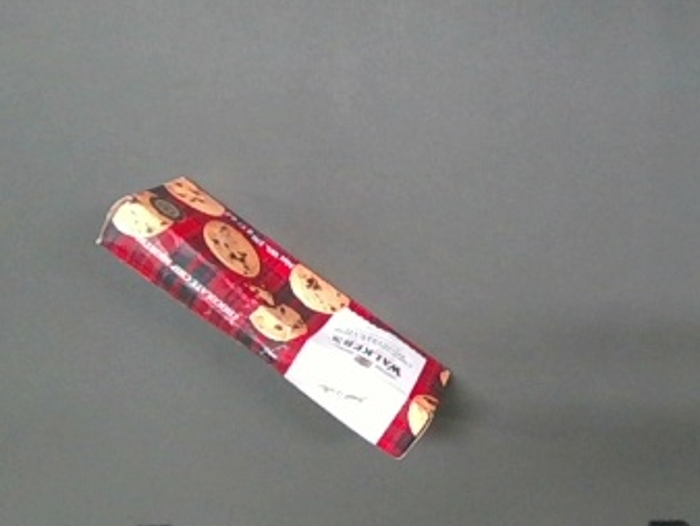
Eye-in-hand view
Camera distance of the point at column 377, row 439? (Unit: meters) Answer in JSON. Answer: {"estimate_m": 0.502}
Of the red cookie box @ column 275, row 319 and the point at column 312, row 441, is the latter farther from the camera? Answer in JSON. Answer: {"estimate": true}
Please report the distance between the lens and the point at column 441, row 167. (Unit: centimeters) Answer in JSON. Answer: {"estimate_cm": 53.9}
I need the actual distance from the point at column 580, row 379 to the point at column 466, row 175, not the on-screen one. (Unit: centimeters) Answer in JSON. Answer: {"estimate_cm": 16.4}
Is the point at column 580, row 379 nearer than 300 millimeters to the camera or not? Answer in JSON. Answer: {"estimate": false}
